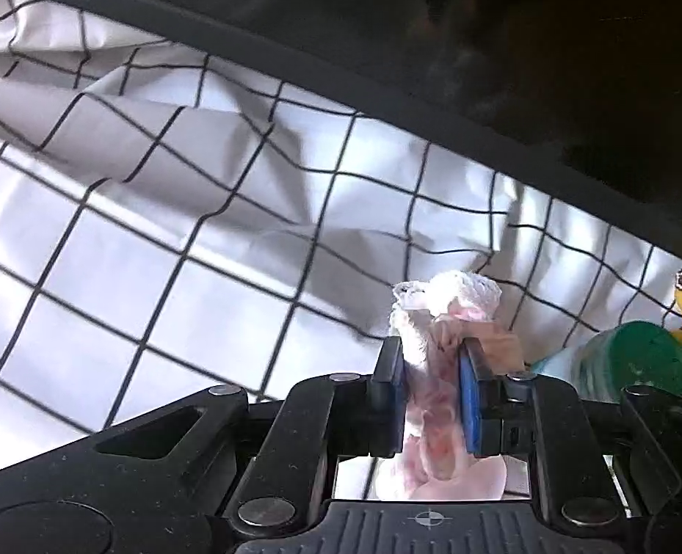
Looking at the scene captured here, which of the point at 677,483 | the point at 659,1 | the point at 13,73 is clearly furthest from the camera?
the point at 13,73

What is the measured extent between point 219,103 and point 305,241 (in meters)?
0.103

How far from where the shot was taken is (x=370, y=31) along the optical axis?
208 mm

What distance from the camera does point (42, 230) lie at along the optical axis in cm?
19.9

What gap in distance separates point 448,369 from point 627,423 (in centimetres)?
5.3

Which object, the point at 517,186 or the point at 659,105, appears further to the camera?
the point at 517,186

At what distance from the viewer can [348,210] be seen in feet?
0.947

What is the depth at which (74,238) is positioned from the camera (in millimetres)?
202

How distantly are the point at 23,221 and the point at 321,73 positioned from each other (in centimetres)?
14.1

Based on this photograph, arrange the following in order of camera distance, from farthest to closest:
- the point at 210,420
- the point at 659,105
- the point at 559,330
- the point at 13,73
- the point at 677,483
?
the point at 559,330, the point at 13,73, the point at 659,105, the point at 210,420, the point at 677,483

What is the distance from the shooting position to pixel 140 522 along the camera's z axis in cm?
6.2

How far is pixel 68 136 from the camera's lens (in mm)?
236

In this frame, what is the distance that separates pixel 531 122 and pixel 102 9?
8.07 inches

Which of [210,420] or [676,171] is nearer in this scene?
[210,420]

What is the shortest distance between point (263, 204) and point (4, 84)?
153mm

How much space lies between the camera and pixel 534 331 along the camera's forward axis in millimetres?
298

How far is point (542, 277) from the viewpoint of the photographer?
30.6 centimetres

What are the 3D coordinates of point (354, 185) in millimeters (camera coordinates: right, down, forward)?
(7, -49, 293)

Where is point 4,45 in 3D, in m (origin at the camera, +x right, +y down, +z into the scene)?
(-0.192, -0.119, 0.244)

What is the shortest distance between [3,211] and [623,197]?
278 millimetres

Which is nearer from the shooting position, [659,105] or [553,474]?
[553,474]

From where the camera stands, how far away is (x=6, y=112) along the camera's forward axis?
223mm

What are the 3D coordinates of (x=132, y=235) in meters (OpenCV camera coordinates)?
(-0.084, -0.015, 0.210)
